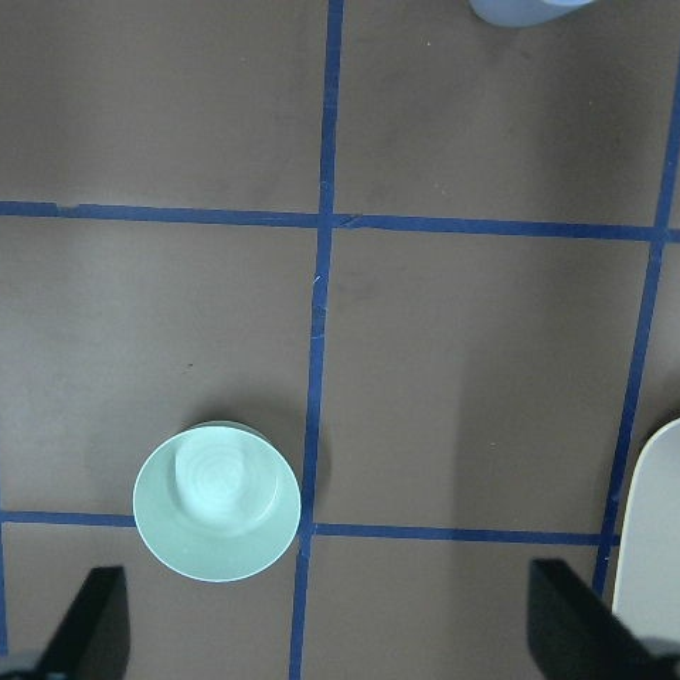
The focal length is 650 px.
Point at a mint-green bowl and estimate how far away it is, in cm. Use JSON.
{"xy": [218, 500], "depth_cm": 51.4}
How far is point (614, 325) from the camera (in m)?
0.478
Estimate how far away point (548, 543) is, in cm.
51.8
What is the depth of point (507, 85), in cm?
44.2
